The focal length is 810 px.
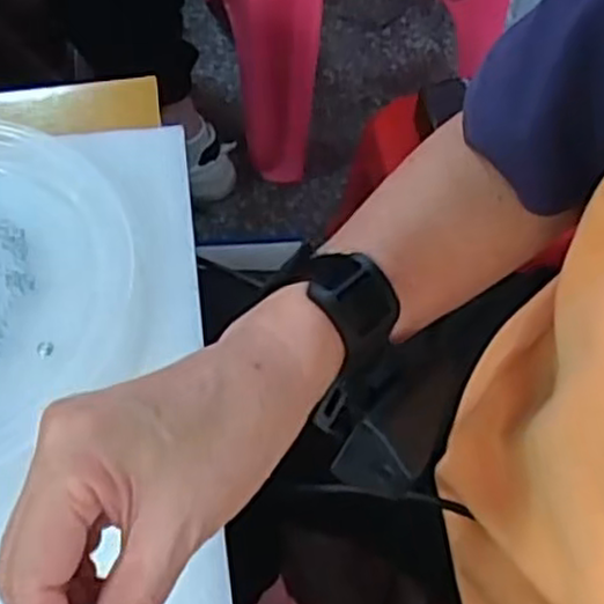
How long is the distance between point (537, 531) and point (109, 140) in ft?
1.15

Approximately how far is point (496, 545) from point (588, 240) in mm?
161

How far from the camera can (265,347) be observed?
31.4cm

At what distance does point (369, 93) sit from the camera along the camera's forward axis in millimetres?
1213

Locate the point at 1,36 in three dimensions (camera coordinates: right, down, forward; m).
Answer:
(-0.411, -0.365, 1.070)

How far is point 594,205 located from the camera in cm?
34.9

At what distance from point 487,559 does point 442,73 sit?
97.3cm

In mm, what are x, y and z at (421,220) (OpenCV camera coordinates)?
(55, -39, 372)

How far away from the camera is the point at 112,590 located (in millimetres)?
275

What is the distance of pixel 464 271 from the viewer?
378 millimetres

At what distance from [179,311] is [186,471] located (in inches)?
8.10

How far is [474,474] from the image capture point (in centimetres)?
44.0

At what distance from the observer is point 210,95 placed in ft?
3.93

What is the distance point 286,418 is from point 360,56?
1.03 metres

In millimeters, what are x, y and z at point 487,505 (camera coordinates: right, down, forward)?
(94, 101, 423)

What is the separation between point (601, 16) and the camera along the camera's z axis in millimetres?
302

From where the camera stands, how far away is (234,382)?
296 mm
